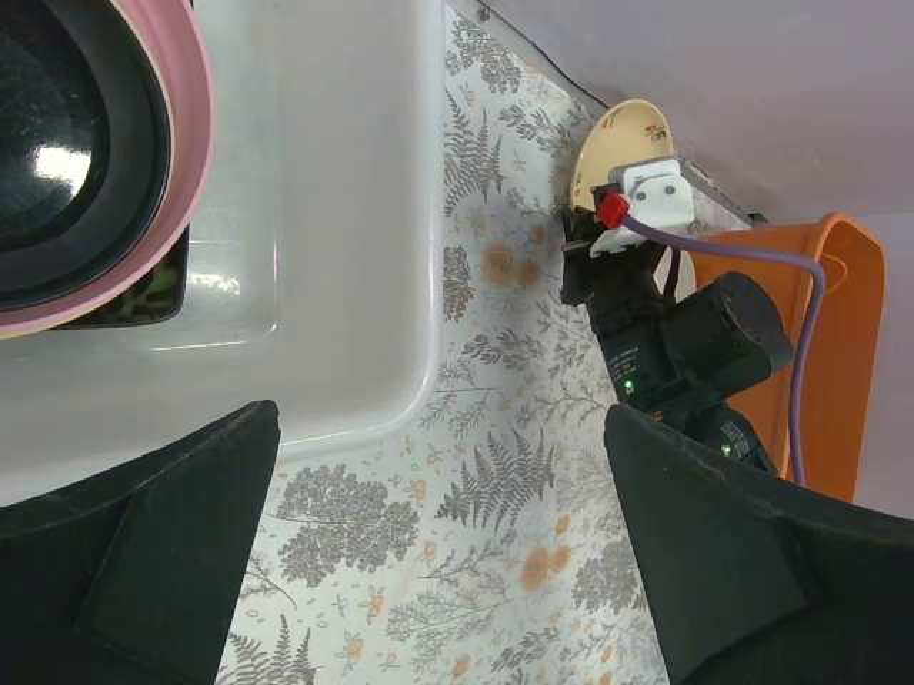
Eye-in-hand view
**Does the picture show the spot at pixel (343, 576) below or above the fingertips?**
Below

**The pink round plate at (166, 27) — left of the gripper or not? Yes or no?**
Yes

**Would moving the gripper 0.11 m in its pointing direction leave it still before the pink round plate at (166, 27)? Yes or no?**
Yes

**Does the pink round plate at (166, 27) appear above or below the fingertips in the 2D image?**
Above

